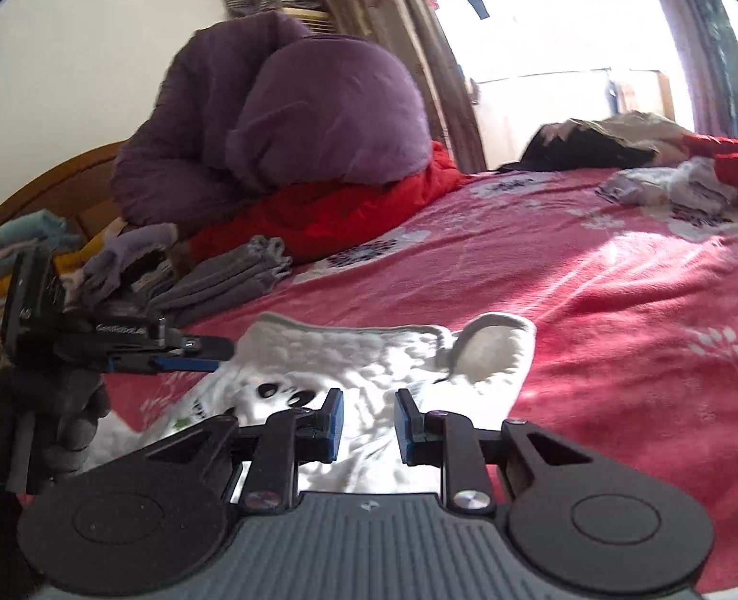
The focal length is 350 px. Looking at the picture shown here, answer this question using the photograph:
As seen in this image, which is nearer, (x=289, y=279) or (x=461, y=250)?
(x=461, y=250)

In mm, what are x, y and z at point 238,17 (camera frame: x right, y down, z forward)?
(-313, -689, 617)

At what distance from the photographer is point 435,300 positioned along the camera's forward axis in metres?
0.37

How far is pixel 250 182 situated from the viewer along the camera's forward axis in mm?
708

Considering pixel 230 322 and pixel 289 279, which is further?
pixel 289 279

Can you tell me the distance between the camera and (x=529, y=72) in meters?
2.55

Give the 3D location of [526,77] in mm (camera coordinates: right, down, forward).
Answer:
(1451, -2060, 2579)

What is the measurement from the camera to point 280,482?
0.204 ft

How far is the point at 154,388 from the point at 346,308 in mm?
272

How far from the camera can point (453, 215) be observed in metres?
0.66

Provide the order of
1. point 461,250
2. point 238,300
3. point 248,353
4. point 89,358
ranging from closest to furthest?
point 89,358, point 248,353, point 461,250, point 238,300

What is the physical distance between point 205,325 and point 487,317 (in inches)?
16.79

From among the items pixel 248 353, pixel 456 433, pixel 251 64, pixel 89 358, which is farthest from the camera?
pixel 251 64

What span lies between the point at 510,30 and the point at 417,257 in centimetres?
335.6

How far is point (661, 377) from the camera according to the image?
17.9 cm

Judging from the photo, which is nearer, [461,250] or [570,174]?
[461,250]

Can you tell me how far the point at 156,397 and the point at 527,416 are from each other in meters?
0.40

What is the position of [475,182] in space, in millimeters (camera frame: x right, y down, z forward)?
(290, -323, 905)

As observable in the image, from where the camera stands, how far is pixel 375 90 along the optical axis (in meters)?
0.62

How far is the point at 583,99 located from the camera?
7.928ft

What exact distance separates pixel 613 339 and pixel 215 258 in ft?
2.16

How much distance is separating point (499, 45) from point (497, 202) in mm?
3043

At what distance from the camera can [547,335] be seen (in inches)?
10.30
